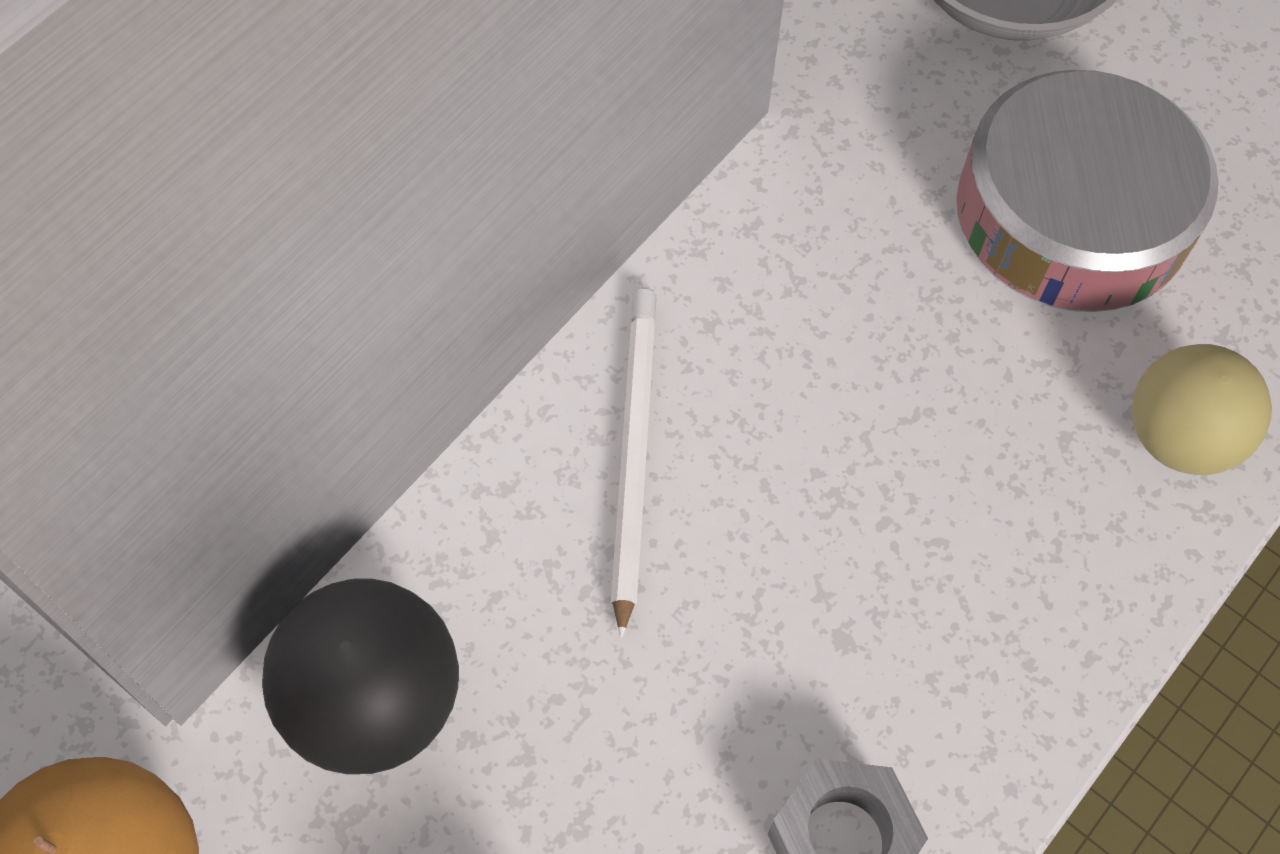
nearer of the ball at (360,676) and the surface at (503,312) = ball at (360,676)
the pencil at (633,458) depth (millimeters) = 492
camera-to-surface at (294,475) distance (millimeters) = 421
depth of the can at (1085,190) (millimeters) = 508
the surface at (523,104) camera distance (millimeters) = 402
the surface at (572,313) range from camera (millimeters) = 523
sensor-to-surface at (425,286) distance (millimeters) = 418
camera depth of the surface at (909,83) (millimeters) = 572
